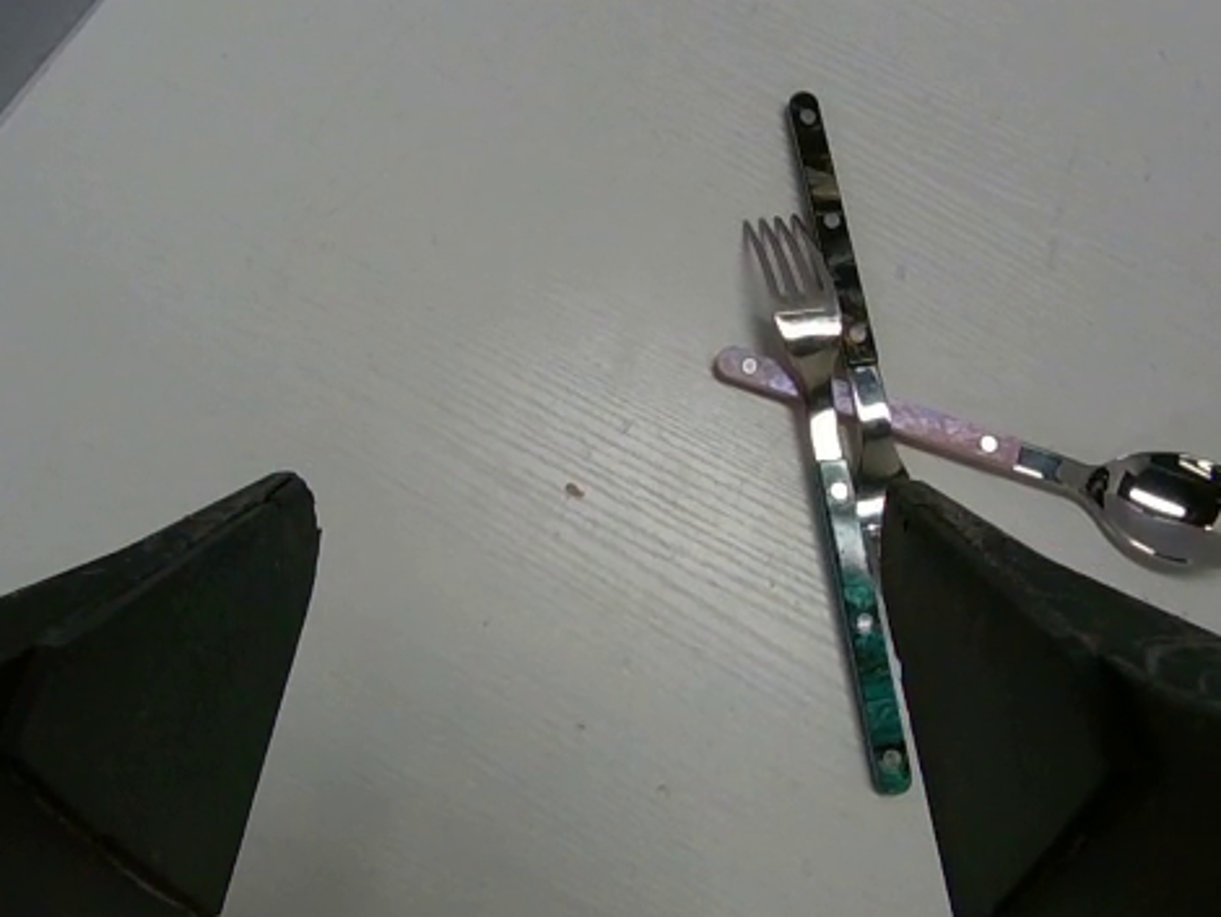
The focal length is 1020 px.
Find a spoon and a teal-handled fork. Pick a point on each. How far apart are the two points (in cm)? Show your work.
Spoon: pixel (1172, 507), depth ≈ 36.0 cm
Teal-handled fork: pixel (785, 248), depth ≈ 39.0 cm
Gap in the image plane ≈ 16.4 cm
Depth gap = 39.0 − 36.0 = 3.0 cm
Straight-line distance = √(gap in the image plane² + depth gap²) = √(16.4² + 3.0²) = 16.7 cm
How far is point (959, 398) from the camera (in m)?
0.39
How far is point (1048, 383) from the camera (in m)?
0.39
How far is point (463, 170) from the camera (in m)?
0.39
